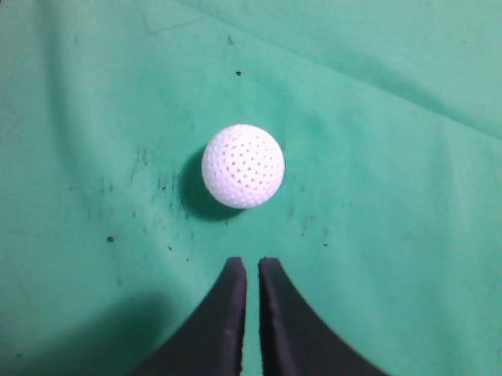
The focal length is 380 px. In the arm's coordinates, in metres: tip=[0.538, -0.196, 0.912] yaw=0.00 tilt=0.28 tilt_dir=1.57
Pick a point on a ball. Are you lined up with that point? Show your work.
Ball: pixel (243, 166)
Where the gripper would land: (246, 208)
Offset right in the picture ≈ -0.001 m
Offset up in the picture ≈ 0.020 m
Picture right, in the arm's axes = (cos(yaw), sin(yaw)) = (cos(0.00), sin(0.00)) = (1.000, 0.000)
Picture up, in the arm's axes = (-sin(yaw), cos(yaw)) = (0.000, 1.000)
Move = offset right · picture right + offset up · picture up = -0.001 · (1.000, 0.000) + 0.020 · (0.000, 1.000) = (-0.001, 0.020) m
Target = tip + move = (0.538, -0.196) + (-0.001, 0.020) = (0.537, -0.176) m
Length of the move = √((-0.001)² + 0.020²) = 0.02002 m
Lined up (within 0.02 m)? 0.02002 ≥ 0.02, so no
